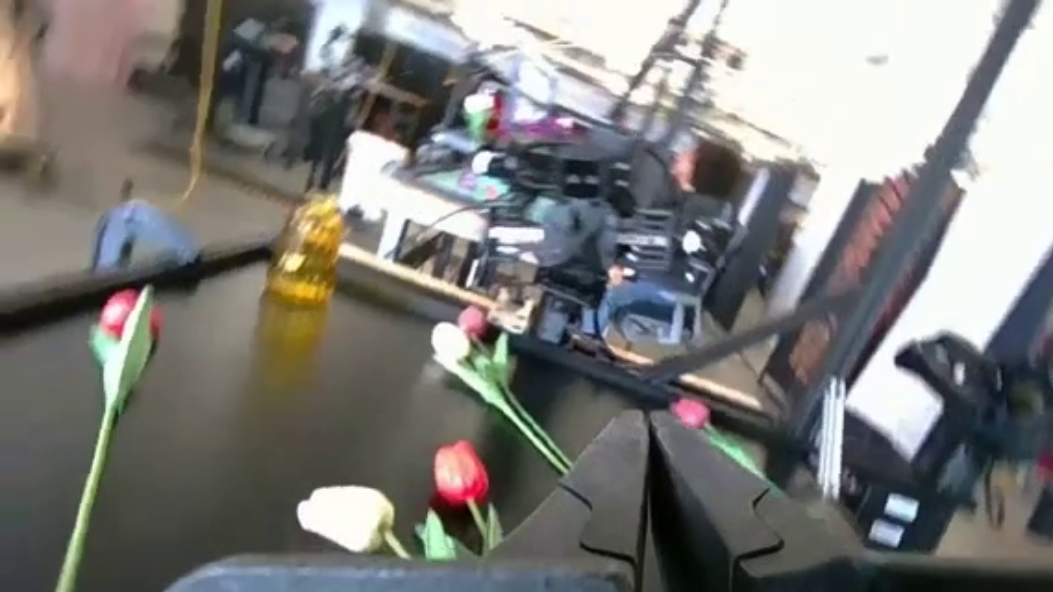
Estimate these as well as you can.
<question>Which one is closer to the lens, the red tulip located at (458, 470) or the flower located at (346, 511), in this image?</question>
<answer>flower</answer>
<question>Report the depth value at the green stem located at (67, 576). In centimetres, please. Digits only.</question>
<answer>25.8</answer>
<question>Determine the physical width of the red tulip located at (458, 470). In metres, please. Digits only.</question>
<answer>0.032</answer>
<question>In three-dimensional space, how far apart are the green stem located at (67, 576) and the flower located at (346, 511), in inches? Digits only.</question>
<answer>4.7</answer>
